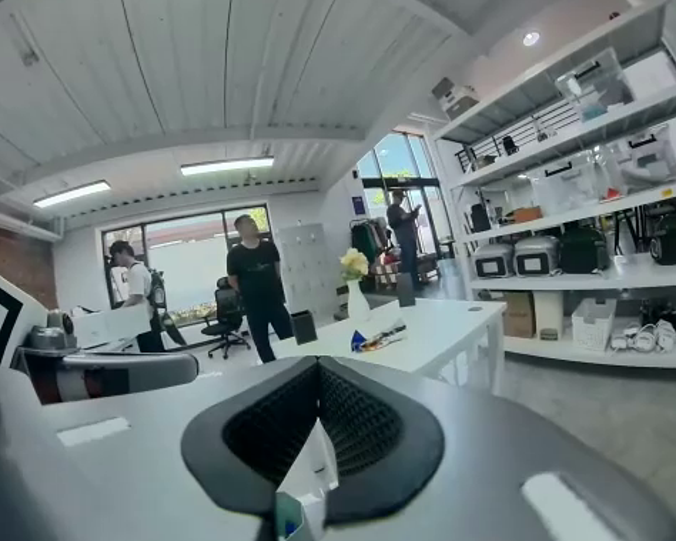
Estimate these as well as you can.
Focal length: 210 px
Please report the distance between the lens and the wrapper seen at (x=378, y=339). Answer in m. 0.69
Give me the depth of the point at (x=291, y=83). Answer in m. 1.65
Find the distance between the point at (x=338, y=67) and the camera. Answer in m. 1.58
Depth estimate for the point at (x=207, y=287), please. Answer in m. 3.74
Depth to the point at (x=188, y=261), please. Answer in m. 3.61
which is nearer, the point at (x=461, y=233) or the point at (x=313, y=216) point at (x=461, y=233)
